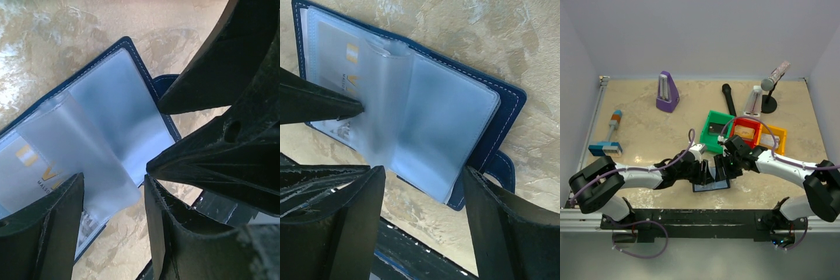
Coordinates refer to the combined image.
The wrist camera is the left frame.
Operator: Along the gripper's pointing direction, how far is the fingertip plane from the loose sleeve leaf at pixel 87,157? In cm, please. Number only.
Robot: 1.1
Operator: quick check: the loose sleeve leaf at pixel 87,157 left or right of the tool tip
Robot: left
